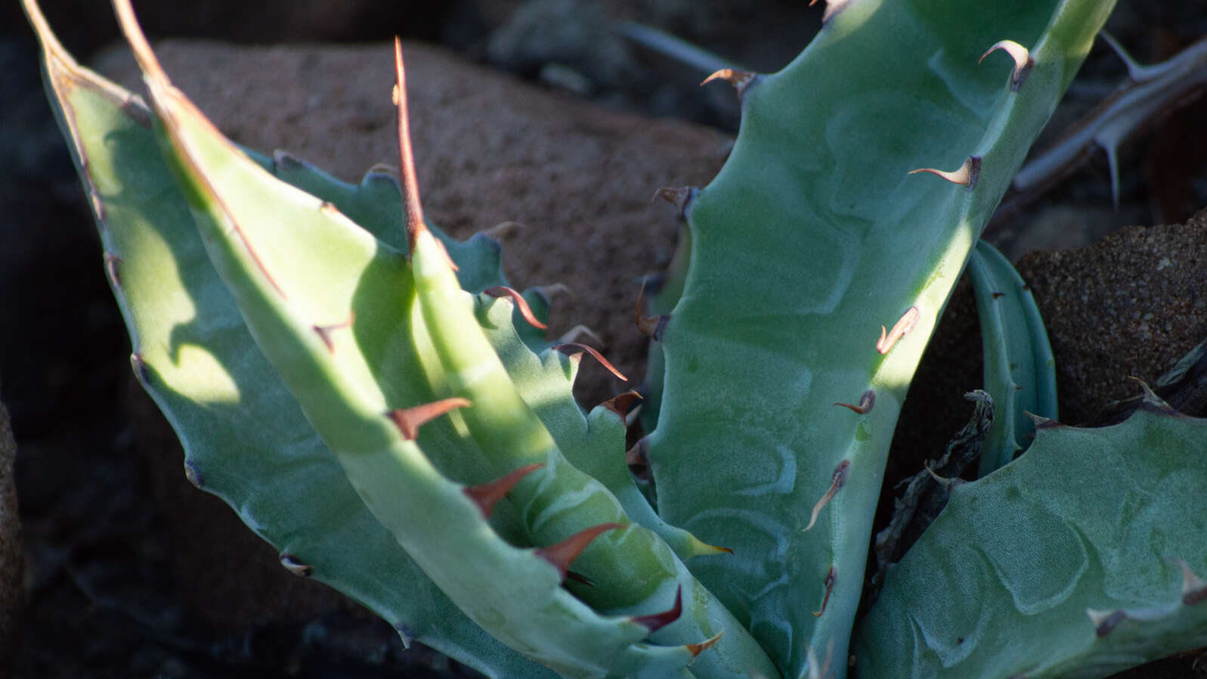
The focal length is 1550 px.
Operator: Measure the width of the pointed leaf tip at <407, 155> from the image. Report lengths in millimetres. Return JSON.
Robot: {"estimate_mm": 4}
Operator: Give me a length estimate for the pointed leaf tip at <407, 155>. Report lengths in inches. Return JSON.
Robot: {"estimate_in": 2.4}
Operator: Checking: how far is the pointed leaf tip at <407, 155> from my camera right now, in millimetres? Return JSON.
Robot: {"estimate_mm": 437}
